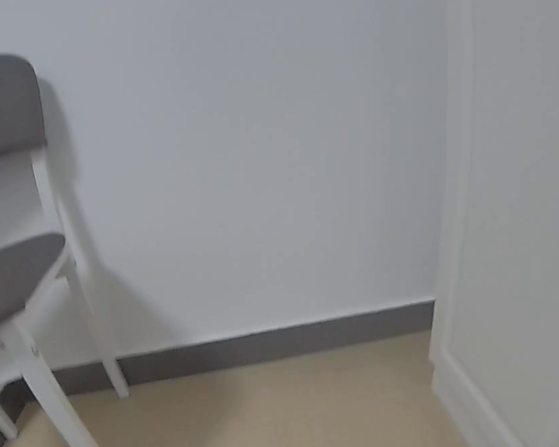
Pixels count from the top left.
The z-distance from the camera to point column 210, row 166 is 706 millimetres.
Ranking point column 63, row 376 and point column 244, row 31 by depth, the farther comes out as point column 63, row 376.
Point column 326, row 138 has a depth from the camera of 714 millimetres.
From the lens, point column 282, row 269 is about 779 millimetres away.
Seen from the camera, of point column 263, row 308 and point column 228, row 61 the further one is point column 263, row 308.
